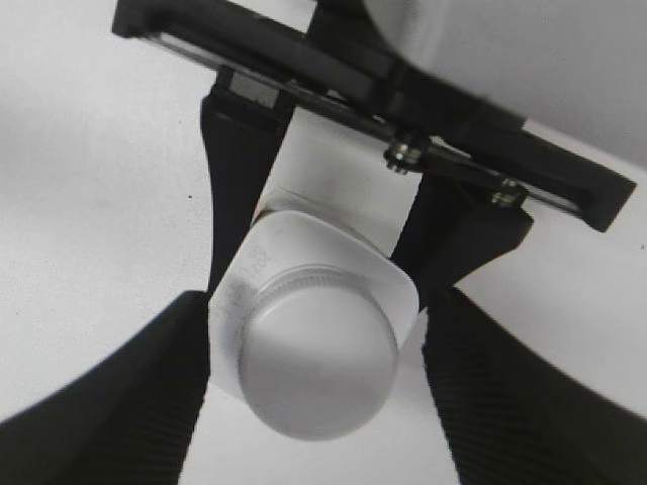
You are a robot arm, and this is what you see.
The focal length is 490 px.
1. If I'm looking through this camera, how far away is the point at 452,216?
13.9 cm
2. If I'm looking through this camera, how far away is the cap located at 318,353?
10.8 cm
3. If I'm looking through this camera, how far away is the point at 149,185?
22.1 cm
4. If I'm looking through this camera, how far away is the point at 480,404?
9.1 cm
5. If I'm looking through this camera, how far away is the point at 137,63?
21.5 cm
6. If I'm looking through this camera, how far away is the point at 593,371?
25.7 cm
